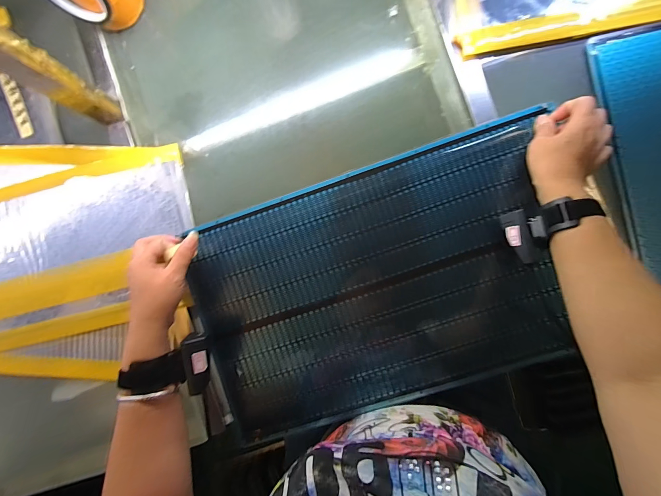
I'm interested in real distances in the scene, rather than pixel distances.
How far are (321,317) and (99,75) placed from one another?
48.4 centimetres

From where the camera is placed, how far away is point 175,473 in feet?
1.098

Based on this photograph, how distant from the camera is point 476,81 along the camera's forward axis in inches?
16.30

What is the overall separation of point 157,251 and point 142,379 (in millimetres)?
150

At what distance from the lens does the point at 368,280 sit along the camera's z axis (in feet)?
1.384

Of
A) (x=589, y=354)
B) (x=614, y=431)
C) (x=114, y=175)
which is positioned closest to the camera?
(x=614, y=431)

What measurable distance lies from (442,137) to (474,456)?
0.366 metres

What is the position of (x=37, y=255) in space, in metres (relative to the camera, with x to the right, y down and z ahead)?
(-0.421, 0.011, 0.430)

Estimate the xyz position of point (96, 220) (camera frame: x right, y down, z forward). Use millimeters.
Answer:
(-336, -39, 429)

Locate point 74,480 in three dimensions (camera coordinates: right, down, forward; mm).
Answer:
(-402, 366, 470)

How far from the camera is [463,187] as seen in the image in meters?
0.415

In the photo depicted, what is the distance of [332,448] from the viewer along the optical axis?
266 mm

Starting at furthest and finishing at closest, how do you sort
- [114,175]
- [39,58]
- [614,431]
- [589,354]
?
[114,175]
[39,58]
[589,354]
[614,431]

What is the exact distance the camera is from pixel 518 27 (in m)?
0.404

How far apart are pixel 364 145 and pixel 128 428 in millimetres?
446

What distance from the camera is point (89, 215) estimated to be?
0.427m

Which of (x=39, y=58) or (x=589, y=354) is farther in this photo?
(x=39, y=58)

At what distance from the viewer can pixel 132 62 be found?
44.6 centimetres

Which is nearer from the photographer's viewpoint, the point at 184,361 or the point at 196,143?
the point at 184,361

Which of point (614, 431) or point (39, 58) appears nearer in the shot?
point (614, 431)

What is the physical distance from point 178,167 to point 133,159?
63 millimetres

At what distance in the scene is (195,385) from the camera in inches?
14.40

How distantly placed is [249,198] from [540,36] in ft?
1.487
